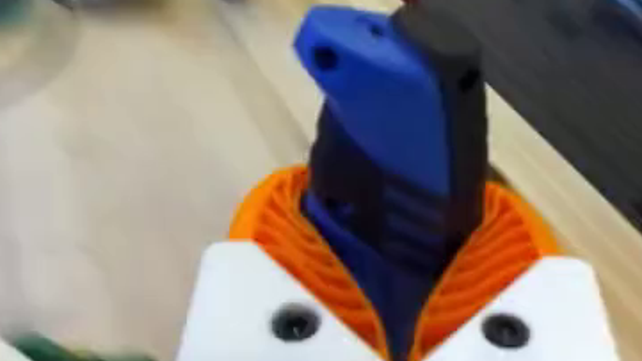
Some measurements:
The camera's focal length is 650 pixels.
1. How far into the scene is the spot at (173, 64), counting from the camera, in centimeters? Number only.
75.4
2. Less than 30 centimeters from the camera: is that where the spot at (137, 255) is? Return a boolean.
false
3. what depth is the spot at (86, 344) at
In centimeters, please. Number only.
49.7
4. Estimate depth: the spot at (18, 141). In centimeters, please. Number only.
63.6
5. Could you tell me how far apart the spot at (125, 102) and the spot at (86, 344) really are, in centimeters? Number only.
28.5
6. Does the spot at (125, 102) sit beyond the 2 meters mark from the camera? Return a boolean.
false
